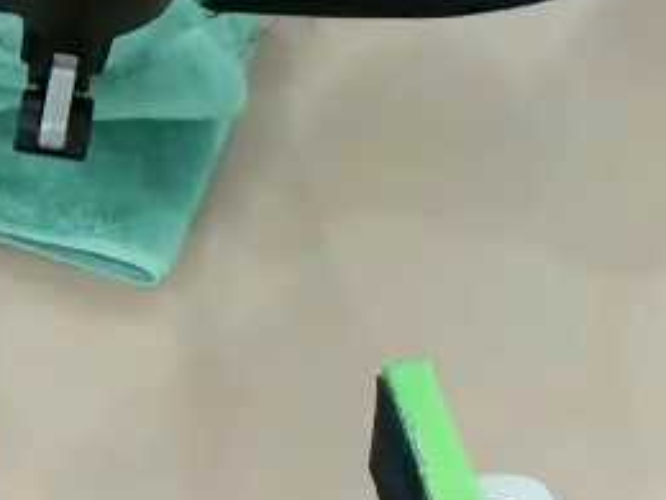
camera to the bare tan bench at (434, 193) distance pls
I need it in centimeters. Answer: 49.3
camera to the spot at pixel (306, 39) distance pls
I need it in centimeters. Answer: 52.0
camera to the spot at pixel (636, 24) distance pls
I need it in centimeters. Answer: 56.4
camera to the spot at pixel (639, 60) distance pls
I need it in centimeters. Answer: 55.2
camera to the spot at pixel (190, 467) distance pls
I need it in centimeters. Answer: 41.7
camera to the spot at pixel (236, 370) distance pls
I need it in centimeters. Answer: 43.9
